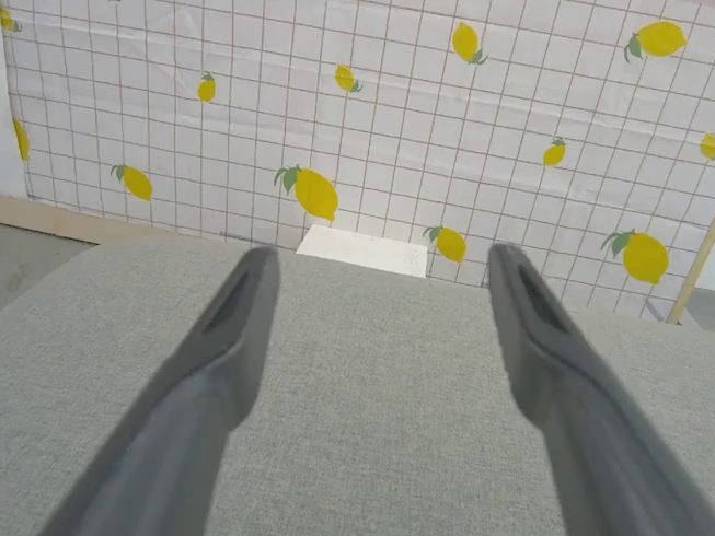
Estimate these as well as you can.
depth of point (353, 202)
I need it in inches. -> Its depth is about 34.8 inches.
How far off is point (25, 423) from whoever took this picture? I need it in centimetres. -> About 27.7 centimetres from the camera.
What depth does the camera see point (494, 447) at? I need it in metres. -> Maybe 0.292 metres.
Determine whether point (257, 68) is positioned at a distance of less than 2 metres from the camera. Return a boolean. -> true
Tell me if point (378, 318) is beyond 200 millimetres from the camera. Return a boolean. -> true
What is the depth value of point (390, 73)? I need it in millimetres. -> 774 millimetres or so.
